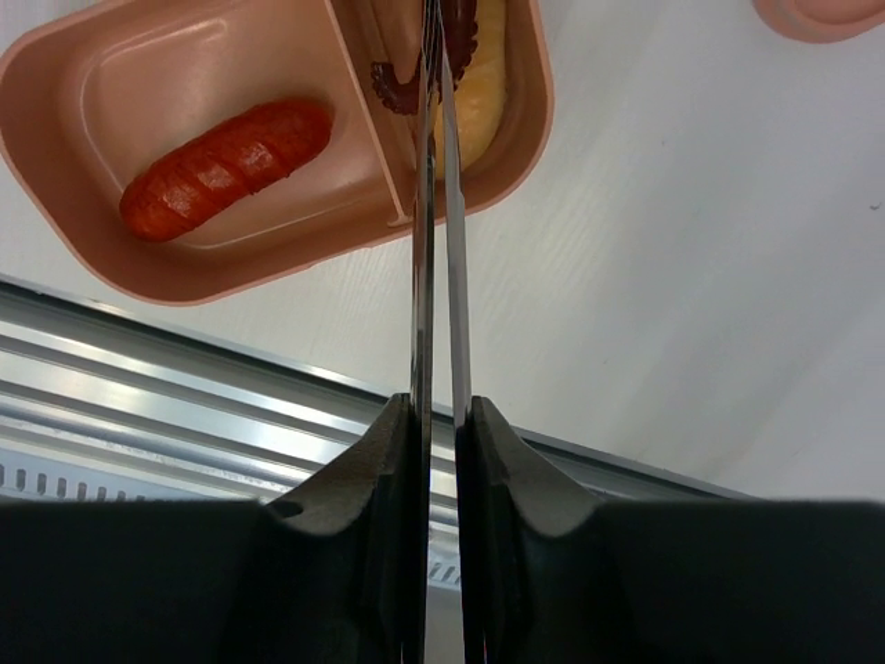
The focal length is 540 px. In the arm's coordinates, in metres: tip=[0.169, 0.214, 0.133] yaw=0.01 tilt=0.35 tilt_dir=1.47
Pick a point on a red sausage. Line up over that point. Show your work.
Red sausage: at (253, 151)
Going straight down, the gripper lands at: (433, 248)
Offset right in the image ≈ -0.065 m
Offset up in the image ≈ 0.053 m
Image right, in the arm's axes = (cos(yaw), sin(yaw)) = (cos(0.01), sin(0.01)) = (1.000, 0.010)
Image up, in the arm's axes = (-sin(yaw), cos(yaw)) = (-0.010, 1.000)
Move = offset right * image right + offset up * image up = -0.065 * (1.000, 0.010) + 0.053 * (-0.010, 1.000) = (-0.066, 0.052) m
Goal = tip + move = (0.169, 0.214) + (-0.066, 0.052) = (0.103, 0.266) m
Distance to move = sqrt((-0.066)^2 + 0.052^2) = 0.084 m
Lined up to begin with (within 0.02 m)? 0.084 >= 0.02, so no
